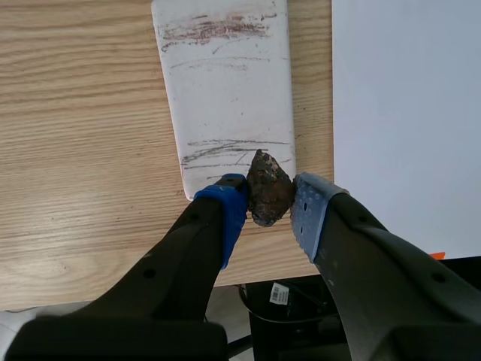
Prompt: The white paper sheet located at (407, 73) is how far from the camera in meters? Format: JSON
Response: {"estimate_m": 0.151}

